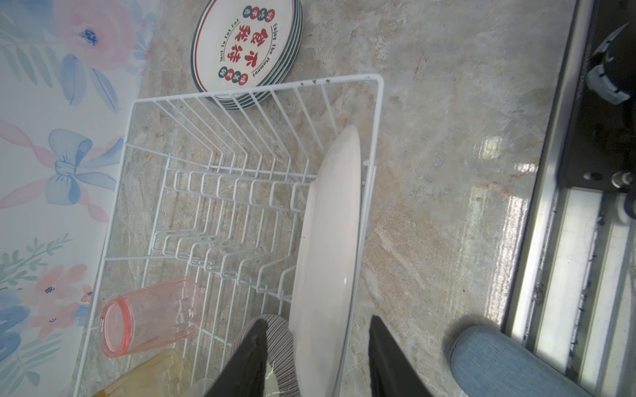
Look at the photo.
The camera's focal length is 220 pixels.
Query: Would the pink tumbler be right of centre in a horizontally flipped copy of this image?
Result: Yes.
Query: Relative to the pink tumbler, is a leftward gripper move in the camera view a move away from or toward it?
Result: Toward.
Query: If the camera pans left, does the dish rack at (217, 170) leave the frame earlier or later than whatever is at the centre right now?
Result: Later.
